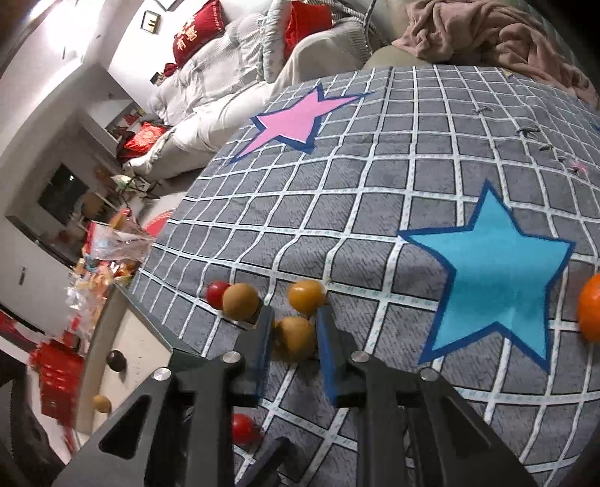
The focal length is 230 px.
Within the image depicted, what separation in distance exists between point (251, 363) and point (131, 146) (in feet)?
8.987

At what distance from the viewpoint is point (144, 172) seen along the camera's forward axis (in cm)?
196.9

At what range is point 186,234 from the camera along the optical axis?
269mm

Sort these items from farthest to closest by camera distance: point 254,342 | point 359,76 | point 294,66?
point 294,66 > point 359,76 > point 254,342

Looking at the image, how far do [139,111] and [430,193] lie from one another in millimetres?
3923

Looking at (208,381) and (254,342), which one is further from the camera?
(254,342)

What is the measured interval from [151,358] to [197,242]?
14.1 centimetres

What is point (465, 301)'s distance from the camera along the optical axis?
0.318ft

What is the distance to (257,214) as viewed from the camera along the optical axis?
22.1 cm

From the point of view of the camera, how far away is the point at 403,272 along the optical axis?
11.8cm

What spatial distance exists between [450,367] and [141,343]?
28.0 cm

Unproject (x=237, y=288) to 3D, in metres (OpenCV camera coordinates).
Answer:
(-0.038, 0.022, 0.152)

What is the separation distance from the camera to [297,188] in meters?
0.213

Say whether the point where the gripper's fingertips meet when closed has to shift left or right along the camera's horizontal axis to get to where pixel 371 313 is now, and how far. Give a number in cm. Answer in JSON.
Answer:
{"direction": "right", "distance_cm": 4.3}

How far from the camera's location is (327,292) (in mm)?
143

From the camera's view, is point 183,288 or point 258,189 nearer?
point 183,288

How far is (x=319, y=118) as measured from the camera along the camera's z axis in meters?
0.273

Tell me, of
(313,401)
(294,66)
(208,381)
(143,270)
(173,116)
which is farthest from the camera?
(173,116)

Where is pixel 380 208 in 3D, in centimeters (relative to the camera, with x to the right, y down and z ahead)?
(6.2, -3.5, 15.6)

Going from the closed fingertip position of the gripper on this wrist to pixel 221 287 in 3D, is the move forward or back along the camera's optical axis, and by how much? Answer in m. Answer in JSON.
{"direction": "forward", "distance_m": 0.037}

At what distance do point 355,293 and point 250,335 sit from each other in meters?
0.069

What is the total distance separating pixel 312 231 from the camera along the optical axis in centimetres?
17.5

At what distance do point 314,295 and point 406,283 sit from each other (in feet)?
0.177

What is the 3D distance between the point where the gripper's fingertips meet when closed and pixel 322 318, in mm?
26

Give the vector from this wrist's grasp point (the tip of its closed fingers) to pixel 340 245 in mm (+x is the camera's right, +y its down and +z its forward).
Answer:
(30, -44, 22)

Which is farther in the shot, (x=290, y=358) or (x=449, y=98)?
(x=449, y=98)

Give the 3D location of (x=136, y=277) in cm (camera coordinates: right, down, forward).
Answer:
(-23.7, 3.3, 28.8)
